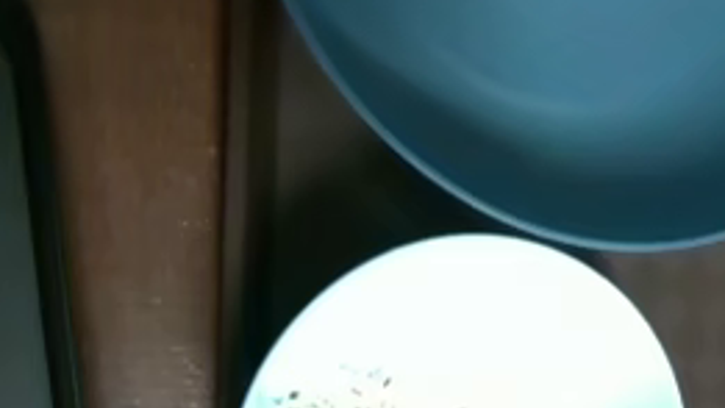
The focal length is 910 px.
* **sensor-to-point at column 698, row 215 distance (metres):** 0.239
* **camera depth of the point at column 37, row 364 (metres):** 0.236
* **viewer distance to the point at column 368, row 34 (metres):** 0.256
* **closest to lens, the point at column 529, row 117 or the point at column 629, row 323:** point at column 629, row 323
